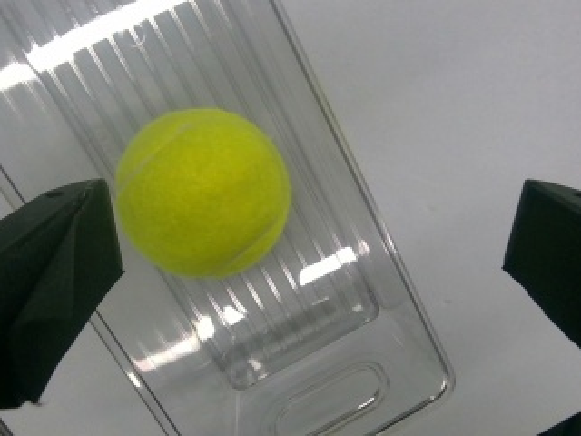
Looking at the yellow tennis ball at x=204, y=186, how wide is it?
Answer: Approx. 6 cm
